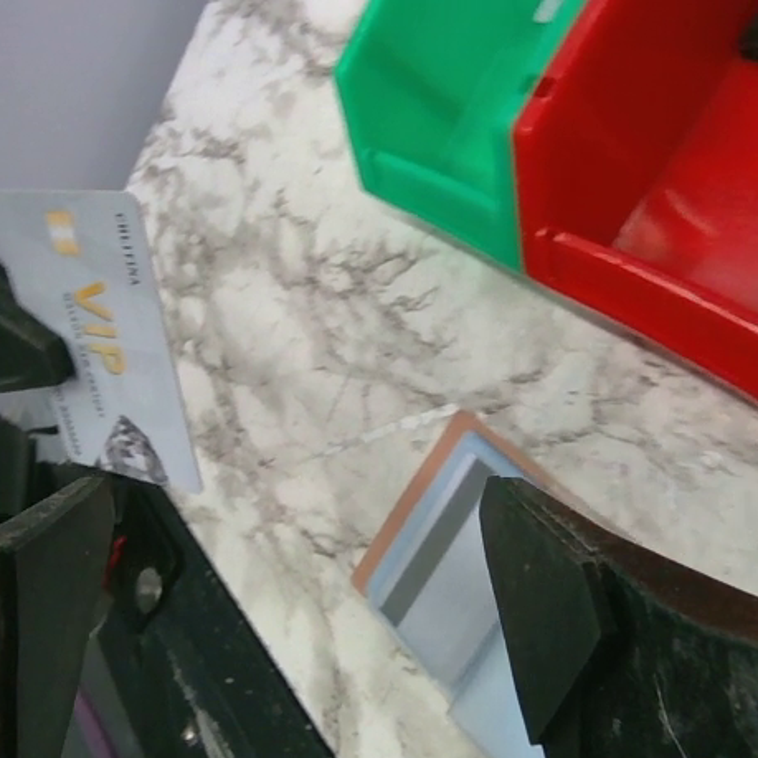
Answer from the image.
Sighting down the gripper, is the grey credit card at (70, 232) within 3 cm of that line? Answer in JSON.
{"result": false}
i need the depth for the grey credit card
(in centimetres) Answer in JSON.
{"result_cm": 17.7}
